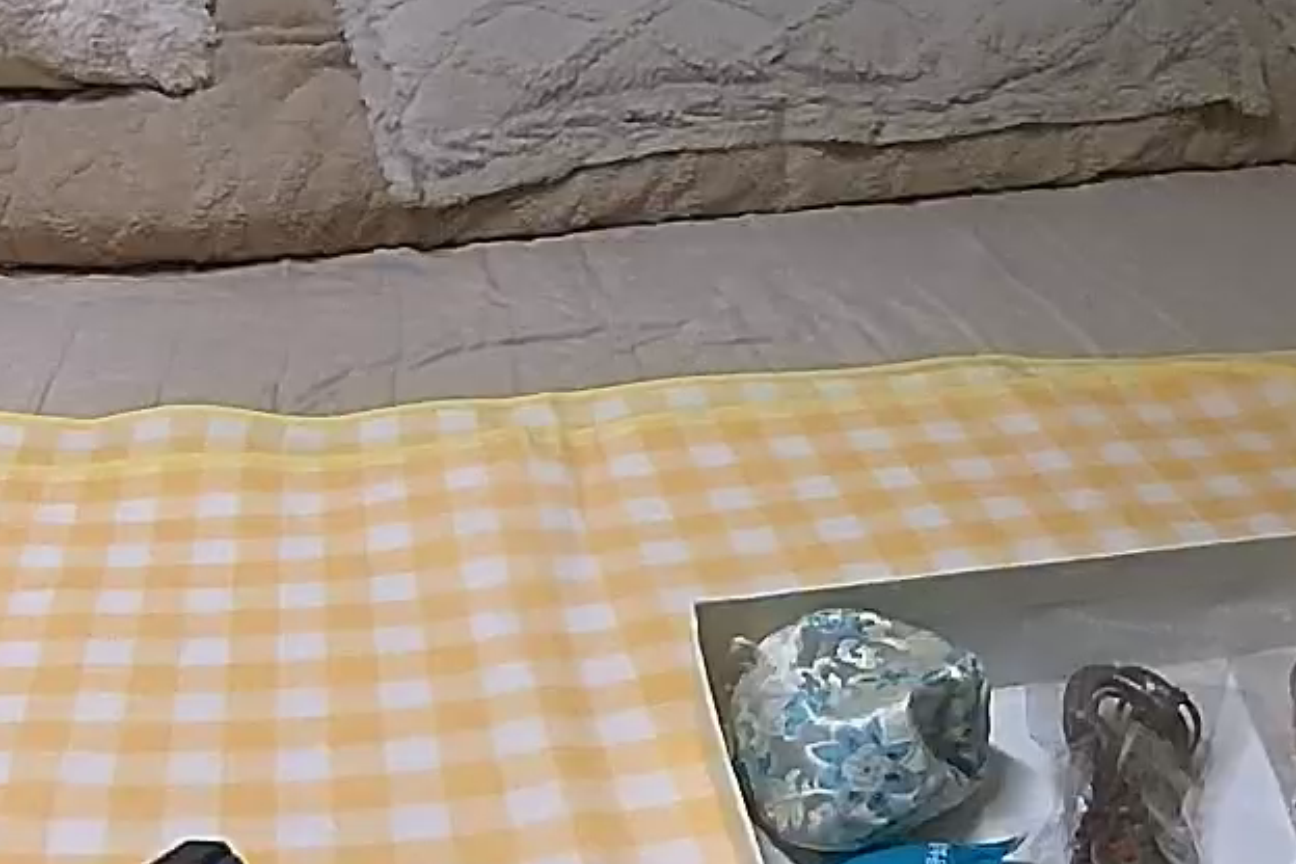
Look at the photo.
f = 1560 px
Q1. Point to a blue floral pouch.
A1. (856, 727)

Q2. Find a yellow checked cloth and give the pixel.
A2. (44, 642)

